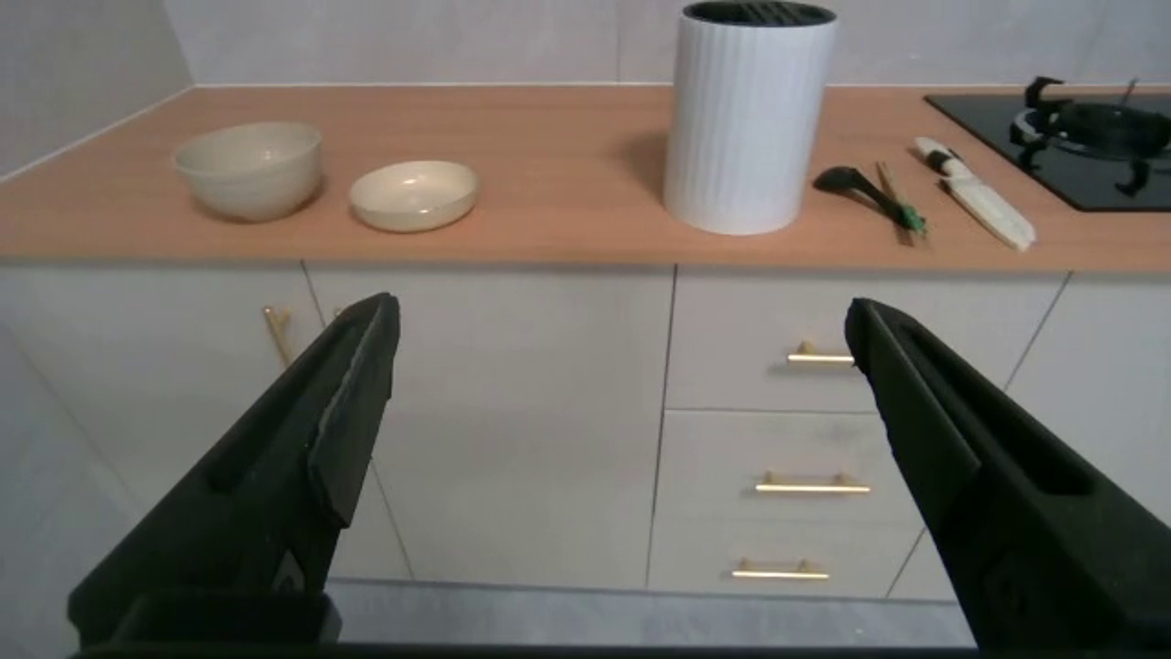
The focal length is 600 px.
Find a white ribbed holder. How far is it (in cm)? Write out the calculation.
Position in the image: (752, 114)
Opposite edges: (674, 110), (816, 123)
Size in pixels = √((816 − 674)² + (123 − 110)²) = 143 px
Real size ≈ 11.7 cm
Distance = focal length × real size / size in pixels = 600 × 11.7 / 143 = 49.1 cm
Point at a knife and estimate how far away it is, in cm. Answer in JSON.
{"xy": [974, 191], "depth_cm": 58.8}
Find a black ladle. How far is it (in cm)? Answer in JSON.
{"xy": [846, 180], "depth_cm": 58.9}
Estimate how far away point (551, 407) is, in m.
0.66
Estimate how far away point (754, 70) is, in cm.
45.3
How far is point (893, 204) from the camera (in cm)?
55.5
